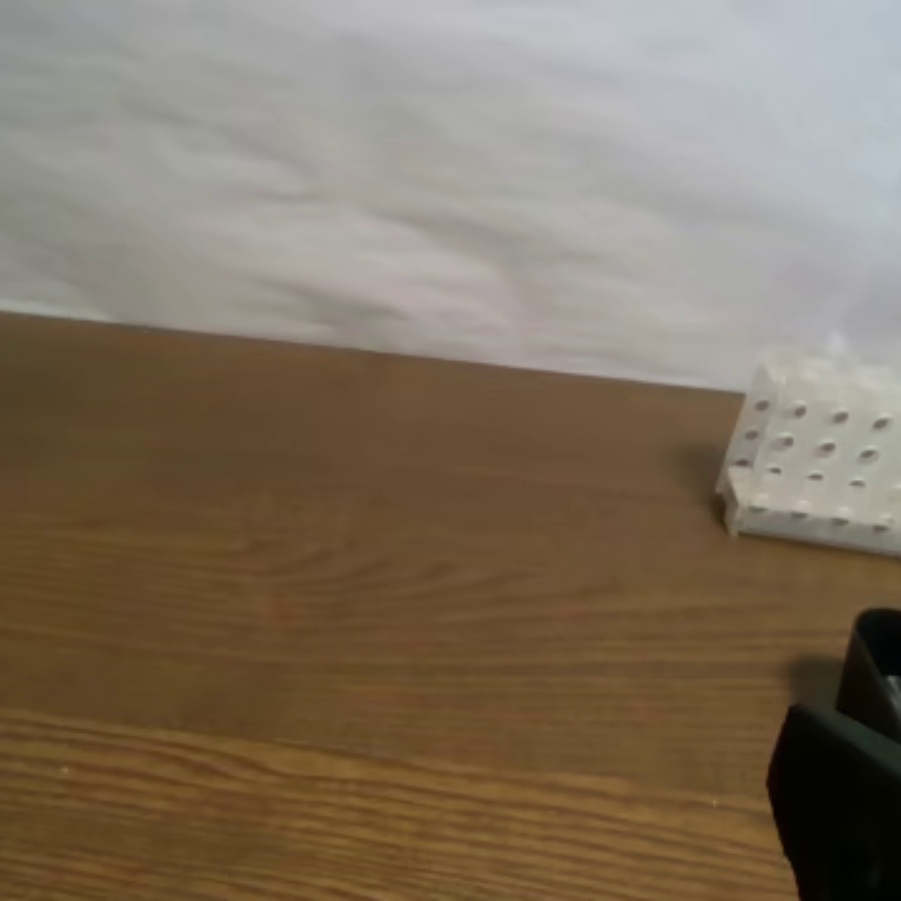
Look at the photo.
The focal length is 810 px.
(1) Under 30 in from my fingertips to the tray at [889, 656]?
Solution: Yes.
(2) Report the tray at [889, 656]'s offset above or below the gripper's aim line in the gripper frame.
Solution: 6.0 in down.
